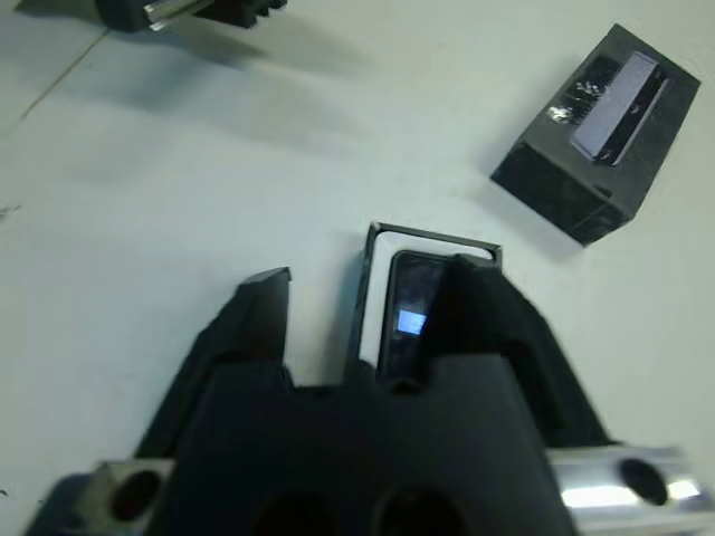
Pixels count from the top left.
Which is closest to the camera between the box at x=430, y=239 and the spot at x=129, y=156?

The box at x=430, y=239.

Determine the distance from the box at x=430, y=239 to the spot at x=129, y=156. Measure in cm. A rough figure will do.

13 centimeters.

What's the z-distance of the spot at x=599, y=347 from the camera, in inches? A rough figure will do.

5 inches.

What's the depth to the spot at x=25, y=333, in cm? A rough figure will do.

11 centimeters.

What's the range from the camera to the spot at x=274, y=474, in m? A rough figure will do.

0.05 meters.

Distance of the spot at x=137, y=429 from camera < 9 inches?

Yes.

